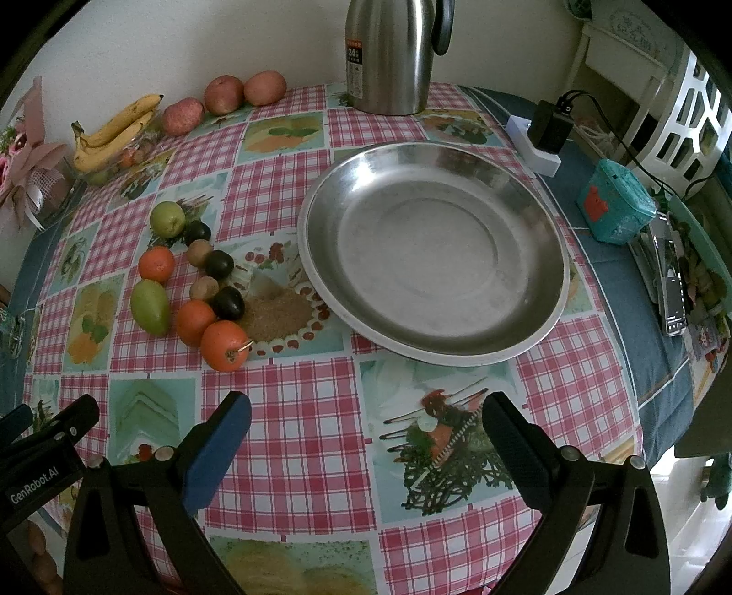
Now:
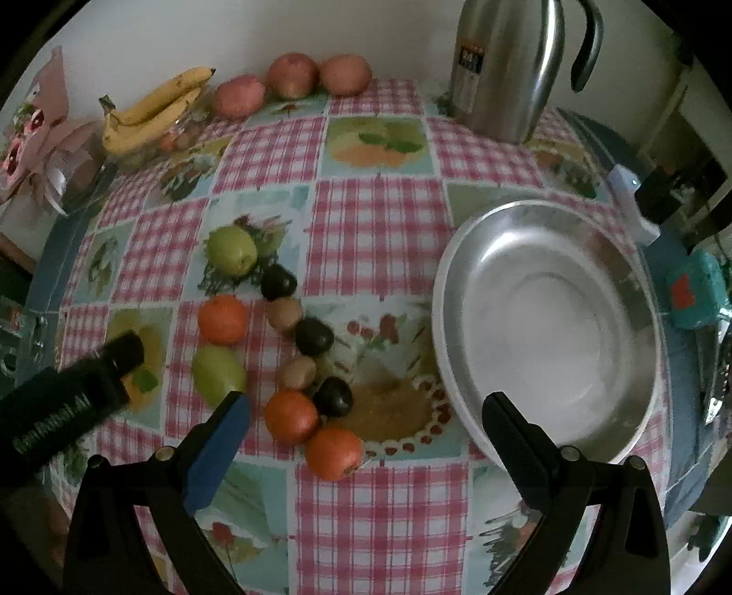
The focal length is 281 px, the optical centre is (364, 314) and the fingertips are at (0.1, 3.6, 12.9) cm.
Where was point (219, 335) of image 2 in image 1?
[151, 271]
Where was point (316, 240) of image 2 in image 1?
[229, 205]
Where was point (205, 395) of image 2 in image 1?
[141, 326]
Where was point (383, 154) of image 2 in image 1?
[286, 140]
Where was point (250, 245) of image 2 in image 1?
[180, 212]
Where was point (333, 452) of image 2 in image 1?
[219, 337]
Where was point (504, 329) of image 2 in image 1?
[378, 242]
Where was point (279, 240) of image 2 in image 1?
[203, 210]
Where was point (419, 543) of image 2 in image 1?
[313, 443]
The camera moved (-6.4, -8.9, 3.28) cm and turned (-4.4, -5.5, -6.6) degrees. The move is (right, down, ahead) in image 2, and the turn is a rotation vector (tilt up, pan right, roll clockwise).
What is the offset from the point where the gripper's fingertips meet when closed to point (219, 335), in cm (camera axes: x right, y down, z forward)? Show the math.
In image 1: (151, 271)
Lens distortion: too large to triangulate
Depth by eye: about 17.4 cm
Right of the camera: about -9.9 cm
Down from the camera: about 1.4 cm
Offset = (right, down, depth) - fingertips = (-9.9, 1.4, 17.4) - (0.1, 3.6, 12.9) = (-10.0, -2.2, 4.5) cm
Between the fingers? no
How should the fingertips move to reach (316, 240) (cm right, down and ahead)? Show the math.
In image 1: (229, 205)
Lens distortion: too large to triangulate
Depth by eye: about 22.6 cm
Right of the camera: about -4.0 cm
Down from the camera: about -6.2 cm
Offset = (right, down, depth) - fingertips = (-4.0, -6.2, 22.6) - (0.1, 3.6, 12.9) = (-4.1, -9.8, 9.7) cm
Between the fingers? no
